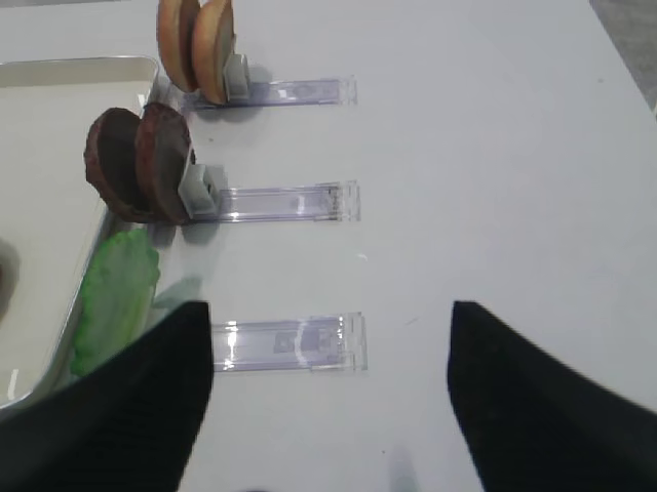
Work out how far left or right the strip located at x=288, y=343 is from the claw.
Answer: left by 0.028 meters
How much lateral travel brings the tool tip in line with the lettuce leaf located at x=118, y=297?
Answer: left by 0.121 meters
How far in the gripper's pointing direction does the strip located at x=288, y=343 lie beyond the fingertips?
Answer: 0.187 meters
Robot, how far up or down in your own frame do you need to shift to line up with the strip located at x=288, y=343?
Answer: down by 0.131 meters
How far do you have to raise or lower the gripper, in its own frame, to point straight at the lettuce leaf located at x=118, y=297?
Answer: down by 0.075 meters
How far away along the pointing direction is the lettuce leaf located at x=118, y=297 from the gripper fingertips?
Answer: 0.152 meters
